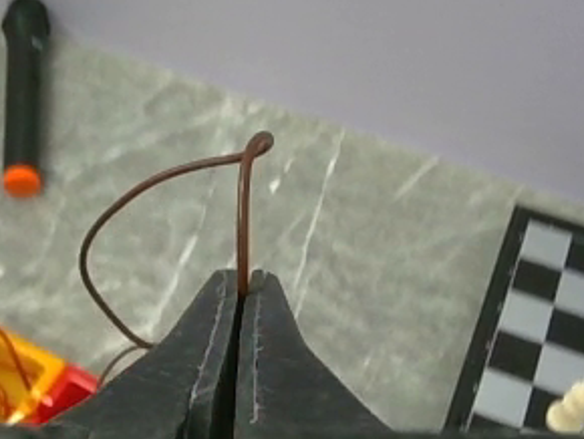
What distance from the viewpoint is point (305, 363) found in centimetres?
10.0

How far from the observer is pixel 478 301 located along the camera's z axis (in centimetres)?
65.6

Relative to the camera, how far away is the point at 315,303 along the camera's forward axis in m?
0.656

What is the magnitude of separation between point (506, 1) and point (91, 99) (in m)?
0.418

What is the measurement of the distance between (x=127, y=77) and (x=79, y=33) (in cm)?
8.8

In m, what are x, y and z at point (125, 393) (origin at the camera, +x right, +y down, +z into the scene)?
(-0.019, 0.019, 0.089)

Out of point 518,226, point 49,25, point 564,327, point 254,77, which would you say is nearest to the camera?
point 564,327

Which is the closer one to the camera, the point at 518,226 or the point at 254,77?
the point at 518,226

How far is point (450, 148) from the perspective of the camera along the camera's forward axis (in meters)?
0.733

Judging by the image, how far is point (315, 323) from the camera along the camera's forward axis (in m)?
0.646

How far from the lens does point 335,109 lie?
2.494 feet

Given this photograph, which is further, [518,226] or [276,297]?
[518,226]

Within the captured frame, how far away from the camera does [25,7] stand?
2.660ft

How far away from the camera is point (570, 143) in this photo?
2.188ft

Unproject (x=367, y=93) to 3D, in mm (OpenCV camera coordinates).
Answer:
(69, -116, 726)

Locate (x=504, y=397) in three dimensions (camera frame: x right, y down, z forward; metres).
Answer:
(0.155, 0.130, 0.586)

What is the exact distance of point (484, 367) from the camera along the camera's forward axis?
60.0 cm

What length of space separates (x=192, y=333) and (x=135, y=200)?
622 millimetres

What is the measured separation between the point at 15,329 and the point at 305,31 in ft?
1.165

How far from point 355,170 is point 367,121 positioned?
2.07 inches

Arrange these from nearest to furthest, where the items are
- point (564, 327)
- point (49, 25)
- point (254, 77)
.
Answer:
point (564, 327) < point (254, 77) < point (49, 25)

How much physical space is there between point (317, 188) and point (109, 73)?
0.855 feet
